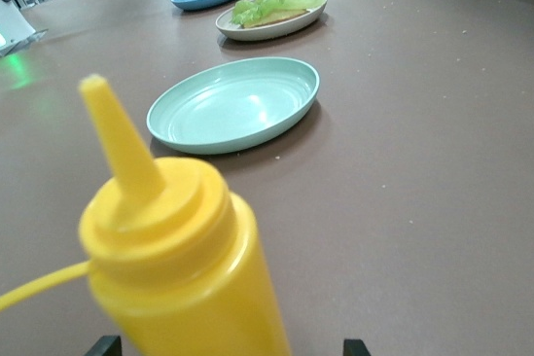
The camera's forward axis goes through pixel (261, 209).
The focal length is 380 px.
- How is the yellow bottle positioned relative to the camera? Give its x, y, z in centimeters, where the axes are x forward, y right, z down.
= (8.4, -1.8, 1.5)
